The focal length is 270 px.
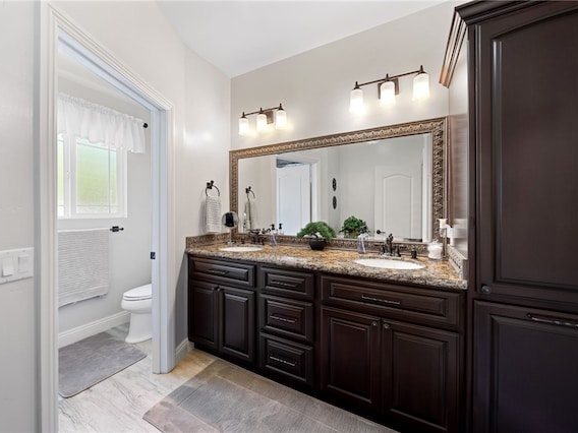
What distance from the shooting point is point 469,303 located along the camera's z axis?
122 centimetres

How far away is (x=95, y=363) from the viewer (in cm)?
217

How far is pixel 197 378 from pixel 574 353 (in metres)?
2.15

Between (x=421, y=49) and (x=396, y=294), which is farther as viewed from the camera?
(x=421, y=49)

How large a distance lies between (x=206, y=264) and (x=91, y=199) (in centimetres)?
150

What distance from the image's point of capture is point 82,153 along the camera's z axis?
8.78 feet

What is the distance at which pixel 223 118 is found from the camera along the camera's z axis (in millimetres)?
2824

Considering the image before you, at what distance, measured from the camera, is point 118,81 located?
65.6 inches

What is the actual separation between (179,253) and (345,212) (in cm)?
146

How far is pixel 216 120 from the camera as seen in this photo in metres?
2.73

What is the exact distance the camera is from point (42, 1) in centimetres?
106

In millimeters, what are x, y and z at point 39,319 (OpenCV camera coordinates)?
(-970, 402, 1055)

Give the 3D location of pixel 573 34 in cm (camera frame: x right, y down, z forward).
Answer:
(108, -70, 98)

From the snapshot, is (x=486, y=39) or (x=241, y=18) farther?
(x=241, y=18)

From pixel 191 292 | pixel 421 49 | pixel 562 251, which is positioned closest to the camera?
pixel 562 251

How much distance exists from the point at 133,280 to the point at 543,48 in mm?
3695

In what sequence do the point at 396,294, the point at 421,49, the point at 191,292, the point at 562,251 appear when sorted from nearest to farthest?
the point at 562,251
the point at 396,294
the point at 421,49
the point at 191,292

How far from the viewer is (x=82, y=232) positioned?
2552mm

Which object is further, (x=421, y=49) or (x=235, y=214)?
(x=235, y=214)

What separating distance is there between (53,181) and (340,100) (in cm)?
203

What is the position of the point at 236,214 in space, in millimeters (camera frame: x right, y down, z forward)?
(-533, -16, 2731)

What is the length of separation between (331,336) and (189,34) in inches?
102

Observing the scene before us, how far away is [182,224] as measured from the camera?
232 cm
